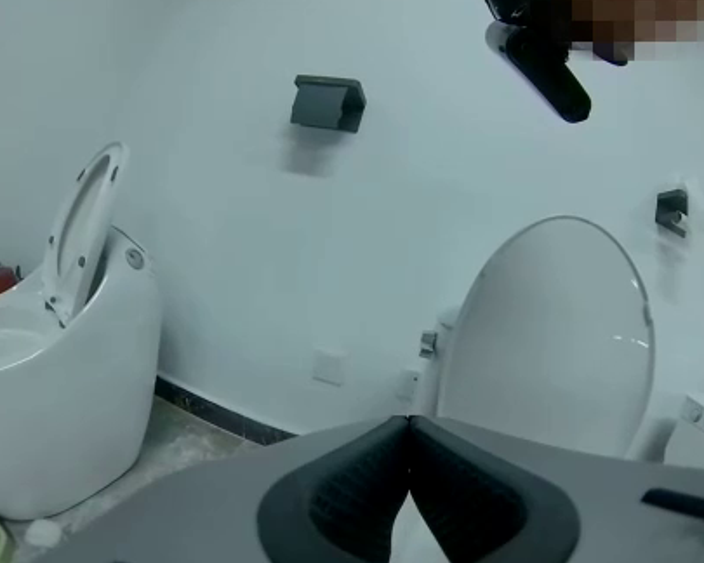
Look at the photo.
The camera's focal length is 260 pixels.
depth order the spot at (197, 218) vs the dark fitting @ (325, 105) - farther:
the spot at (197, 218)
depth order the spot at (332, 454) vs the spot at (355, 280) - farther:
the spot at (355, 280)
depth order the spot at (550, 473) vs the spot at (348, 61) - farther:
the spot at (348, 61)
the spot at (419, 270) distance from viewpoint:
70.1 cm
